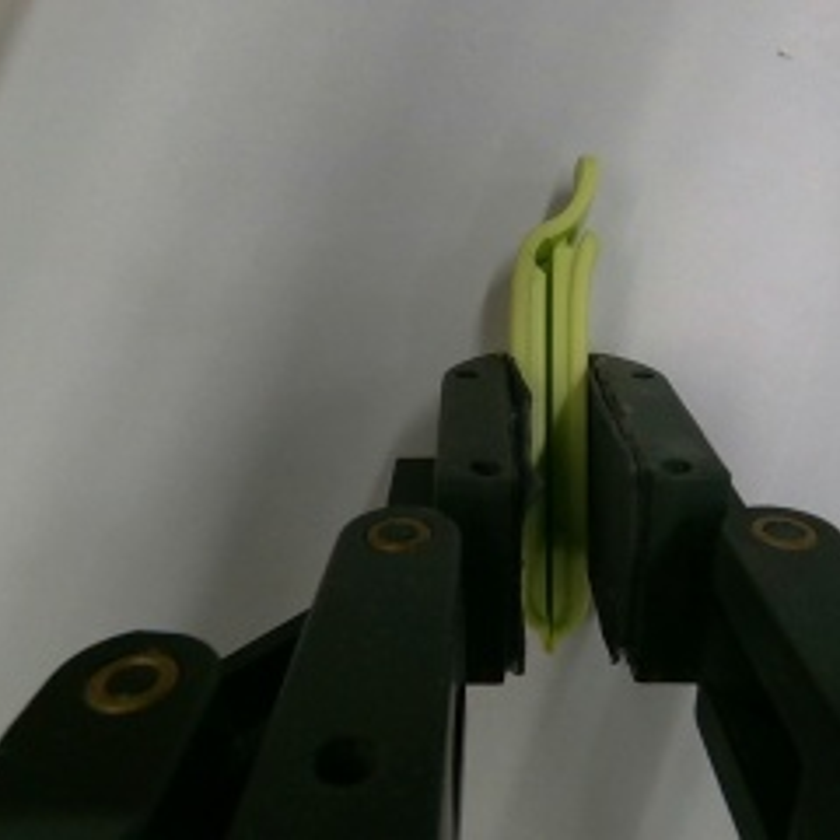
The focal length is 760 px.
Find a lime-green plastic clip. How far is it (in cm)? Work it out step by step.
Position in the image: (554, 253)
Endpoints: (547, 649), (555, 218)
Size in the image = sqrt((555 - 547)**2 + (649 - 218)**2) = 431 px
Physical size ~ 5.7 cm
Distance = focal length * physical size / size in the image = 760 * 5.7 / 431 = 10.1 cm
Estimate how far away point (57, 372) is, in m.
0.120
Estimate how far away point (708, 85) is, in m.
0.116
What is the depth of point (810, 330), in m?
0.110
